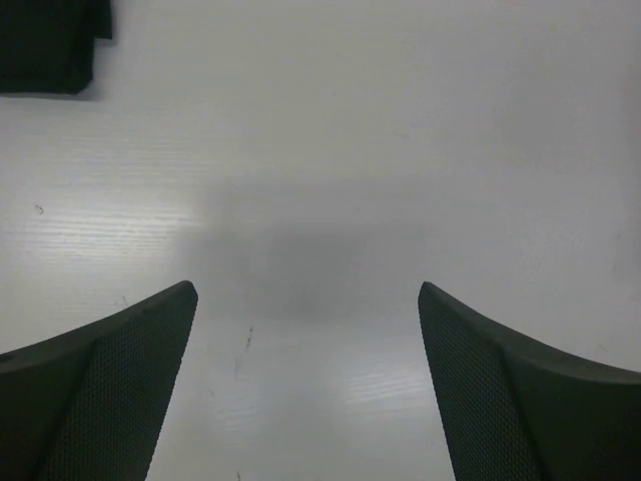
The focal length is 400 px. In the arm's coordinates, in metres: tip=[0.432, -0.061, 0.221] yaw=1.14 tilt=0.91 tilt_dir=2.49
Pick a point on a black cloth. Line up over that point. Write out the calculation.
Black cloth: pixel (47, 35)
Going straight down, the gripper lands at: (250, 262)
Gap right in the picture ≈ -0.147 m
Gap up in the picture ≈ 0.161 m
Picture right, in the arm's axes = (cos(yaw), sin(yaw)) = (cos(1.14), sin(1.14)) = (0.418, 0.909)
Picture up, in the arm's axes = (-sin(yaw), cos(yaw)) = (-0.909, 0.418)
Move = gap right × picture right + gap up × picture up = -0.147 × (0.418, 0.909) + 0.161 × (-0.909, 0.418) = (-0.208, -0.066) m
Goal = tip + move = (0.432, -0.061) + (-0.208, -0.066) = (0.224, -0.127) m
Length of the move = √((-0.208)² + (-0.066)²) = 0.218 m
Lined up to begin with (within 0.02 m)? 0.218 ≥ 0.02, so no
